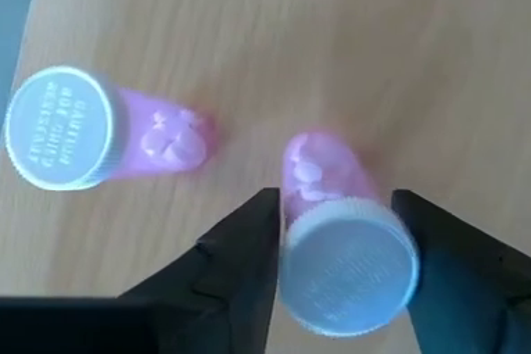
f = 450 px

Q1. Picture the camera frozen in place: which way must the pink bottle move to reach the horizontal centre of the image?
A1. right

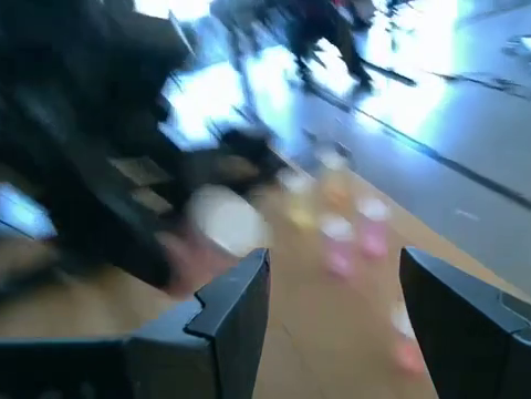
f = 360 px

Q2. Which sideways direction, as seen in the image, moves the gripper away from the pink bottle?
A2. left

